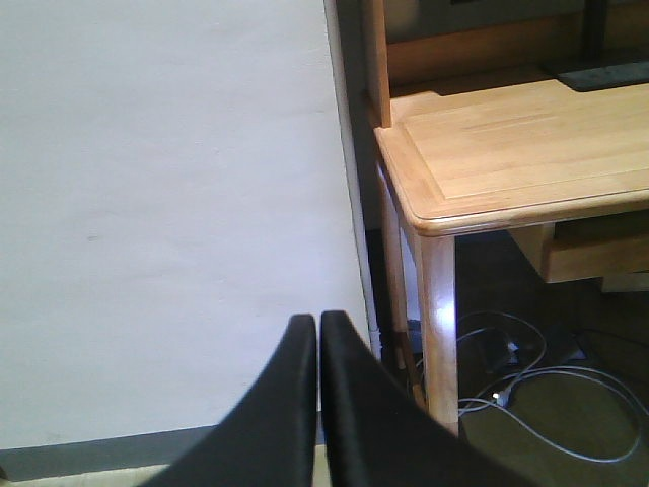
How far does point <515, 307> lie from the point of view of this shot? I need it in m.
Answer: 1.474 m.
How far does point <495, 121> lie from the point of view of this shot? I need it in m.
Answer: 0.741 m.
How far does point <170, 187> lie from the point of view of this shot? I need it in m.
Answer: 0.837 m.
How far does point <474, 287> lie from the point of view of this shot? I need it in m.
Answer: 1.566 m.
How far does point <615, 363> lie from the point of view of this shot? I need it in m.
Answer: 1.267 m.
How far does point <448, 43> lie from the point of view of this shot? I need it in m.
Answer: 0.946 m.
